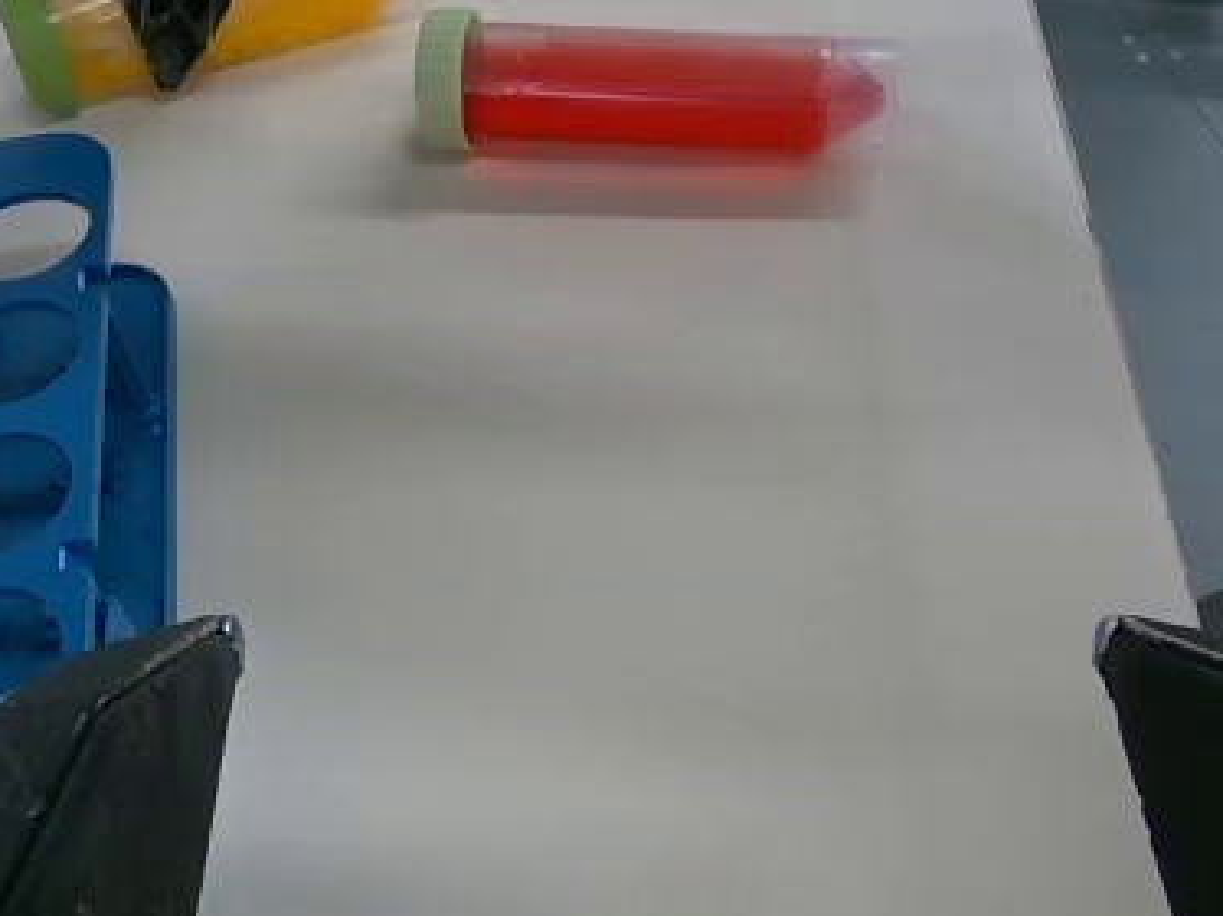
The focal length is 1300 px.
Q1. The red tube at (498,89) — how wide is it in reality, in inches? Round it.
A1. The estimated width of the red tube at (498,89) is 1 in.

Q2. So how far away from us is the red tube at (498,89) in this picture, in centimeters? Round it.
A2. From the viewpoint of this photo, the red tube at (498,89) is 32 cm away.

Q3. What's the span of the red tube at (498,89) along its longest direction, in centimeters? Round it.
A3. End to end, the red tube at (498,89) spans about 11 cm.

